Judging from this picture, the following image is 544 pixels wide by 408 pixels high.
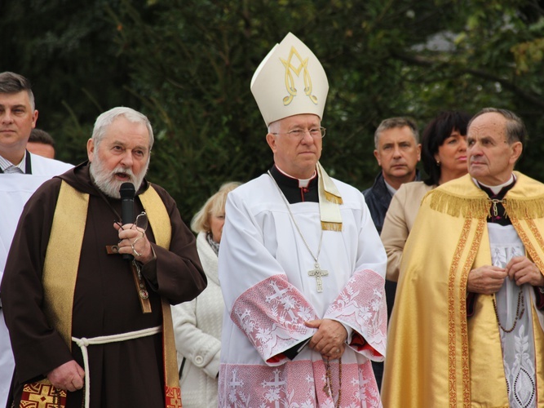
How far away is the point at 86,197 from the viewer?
9.93 meters

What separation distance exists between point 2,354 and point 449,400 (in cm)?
264

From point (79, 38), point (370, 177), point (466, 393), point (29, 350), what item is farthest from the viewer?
point (79, 38)

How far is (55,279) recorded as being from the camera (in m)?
9.50

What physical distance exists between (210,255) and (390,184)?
77.4 inches

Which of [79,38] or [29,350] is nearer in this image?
[29,350]

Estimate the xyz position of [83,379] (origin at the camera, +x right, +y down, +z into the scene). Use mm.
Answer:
(-926, 860, 9329)

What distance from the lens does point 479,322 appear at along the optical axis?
11139 millimetres

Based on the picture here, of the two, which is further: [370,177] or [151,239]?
[370,177]

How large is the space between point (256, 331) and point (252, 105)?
7.92 metres

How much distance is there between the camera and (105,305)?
31.4 ft

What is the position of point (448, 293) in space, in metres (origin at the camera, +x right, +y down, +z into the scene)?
(1.05, 0.53, 11.26)

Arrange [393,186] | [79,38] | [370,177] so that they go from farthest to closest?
[79,38], [370,177], [393,186]

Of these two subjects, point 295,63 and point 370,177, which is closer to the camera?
point 295,63

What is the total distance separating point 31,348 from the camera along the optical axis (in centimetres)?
913

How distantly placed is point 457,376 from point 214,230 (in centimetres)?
231

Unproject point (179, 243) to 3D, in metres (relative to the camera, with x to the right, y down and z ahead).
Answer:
(-0.51, 0.22, 10.42)

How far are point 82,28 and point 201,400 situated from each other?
16.5m

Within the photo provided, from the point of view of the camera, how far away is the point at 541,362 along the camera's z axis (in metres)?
11.1

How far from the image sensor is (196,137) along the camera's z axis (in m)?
17.1

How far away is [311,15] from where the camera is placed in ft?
61.6

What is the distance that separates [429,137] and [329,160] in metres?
4.87

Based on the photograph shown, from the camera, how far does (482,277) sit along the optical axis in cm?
1099
